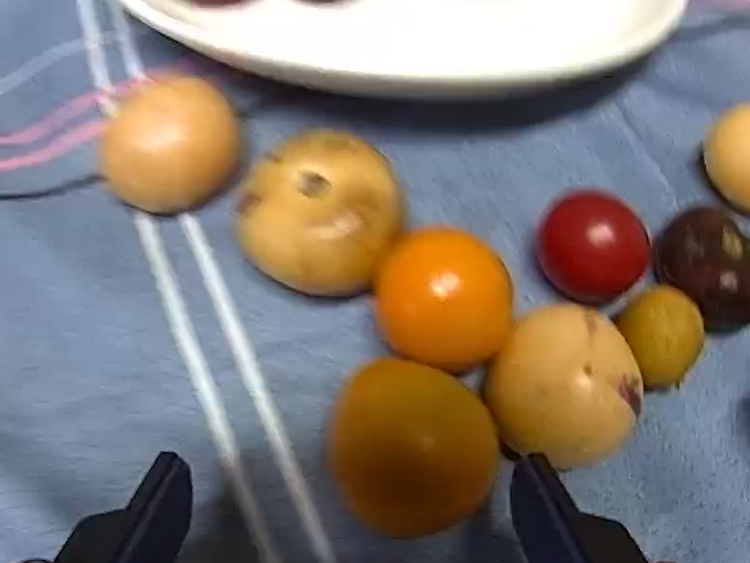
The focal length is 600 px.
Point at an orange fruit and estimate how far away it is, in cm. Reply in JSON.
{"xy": [410, 441], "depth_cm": 12.0}
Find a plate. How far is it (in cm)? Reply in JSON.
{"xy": [578, 16], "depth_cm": 21.0}
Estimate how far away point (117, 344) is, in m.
0.16
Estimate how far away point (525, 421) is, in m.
0.13
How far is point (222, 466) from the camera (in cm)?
14.7
